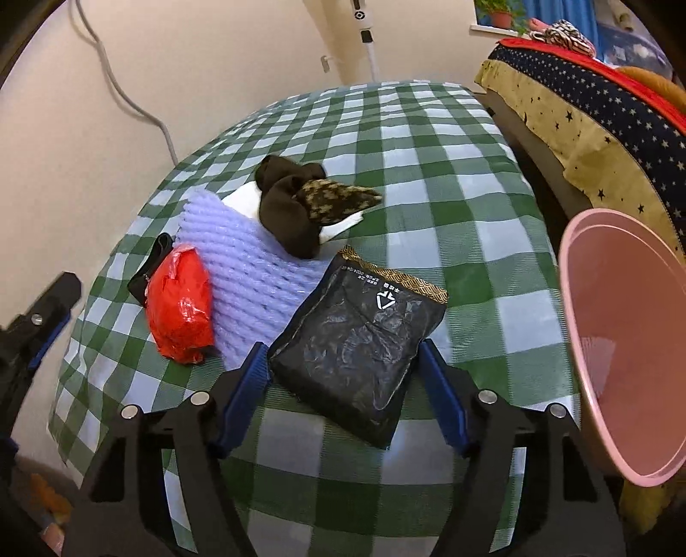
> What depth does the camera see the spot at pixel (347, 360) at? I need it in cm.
~10.8 centimetres.
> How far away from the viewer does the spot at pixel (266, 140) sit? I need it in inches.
~13.1 inches.
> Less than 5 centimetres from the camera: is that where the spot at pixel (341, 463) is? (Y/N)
N.
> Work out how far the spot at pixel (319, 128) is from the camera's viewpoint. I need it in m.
~0.316 metres.
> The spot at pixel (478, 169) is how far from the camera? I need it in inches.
~7.2 inches.
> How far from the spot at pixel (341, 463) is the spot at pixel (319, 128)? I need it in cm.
~36.5 centimetres.
